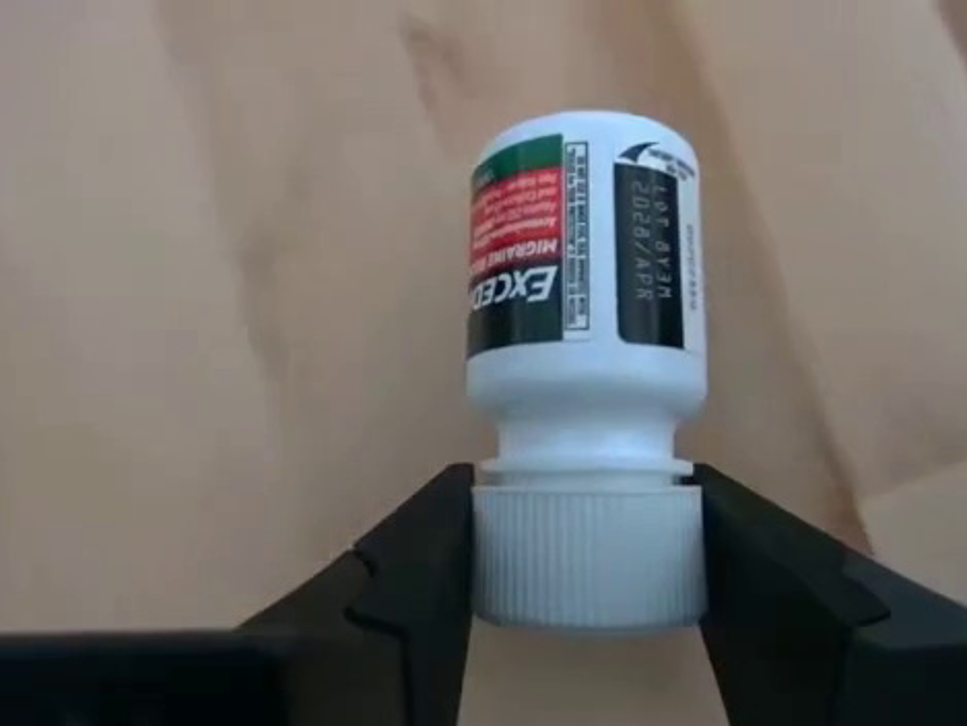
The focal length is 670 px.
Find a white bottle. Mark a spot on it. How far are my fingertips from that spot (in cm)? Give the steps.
Where the fingertips would meet: at (587, 489), depth ≈ 10.9 cm
White bottle: at (584, 254), depth ≈ 8.7 cm
Forward = object depth - fingertip depth = 8.7 - 10.9 = -2.2 cm
Right of the fingertips ≈ -0.2 cm
Down from the fingertips ≈ -3.4 cm
Total distance = √(forward² + right² + down²) = √((-2.2)² + (-0.2)² + (-3.4)²) = 4.1 cm
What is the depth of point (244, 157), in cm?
12.8
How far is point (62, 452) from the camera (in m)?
0.127
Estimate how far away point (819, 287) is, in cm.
11.3
